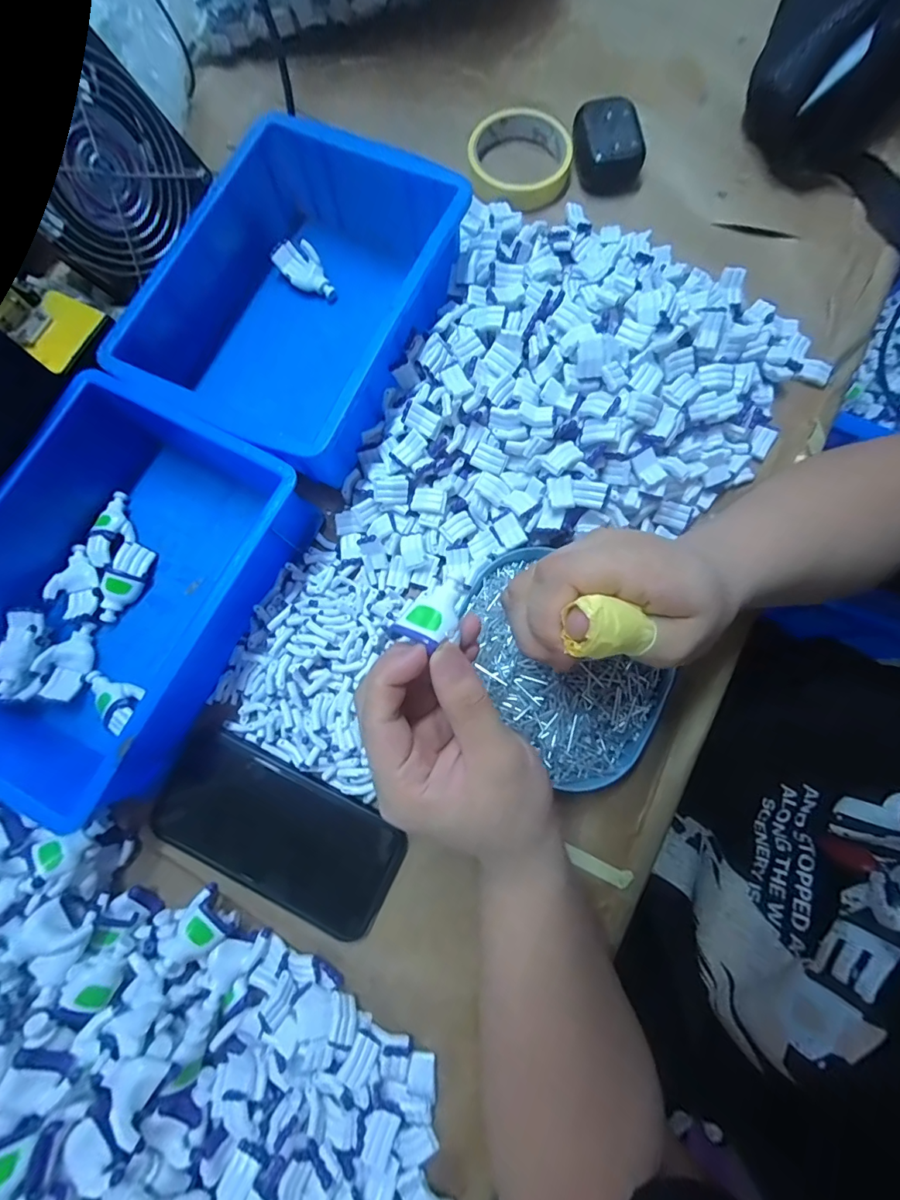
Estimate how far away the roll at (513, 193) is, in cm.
40.6
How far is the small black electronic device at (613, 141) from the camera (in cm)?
40.3
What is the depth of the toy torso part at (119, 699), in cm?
32.1
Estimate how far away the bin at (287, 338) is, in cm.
34.9
